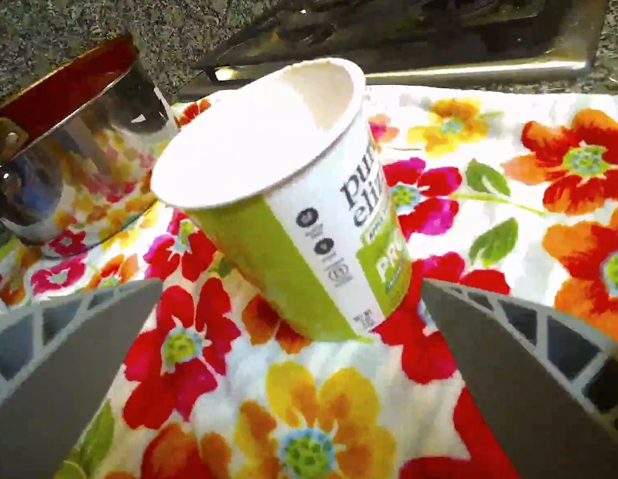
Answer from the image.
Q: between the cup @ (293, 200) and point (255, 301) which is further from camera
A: Point (255, 301)
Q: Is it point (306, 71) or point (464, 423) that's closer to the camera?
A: Point (464, 423)
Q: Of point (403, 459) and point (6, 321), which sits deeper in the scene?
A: Point (403, 459)
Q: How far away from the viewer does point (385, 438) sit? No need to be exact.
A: 6 in
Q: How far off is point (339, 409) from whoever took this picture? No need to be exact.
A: 6 in
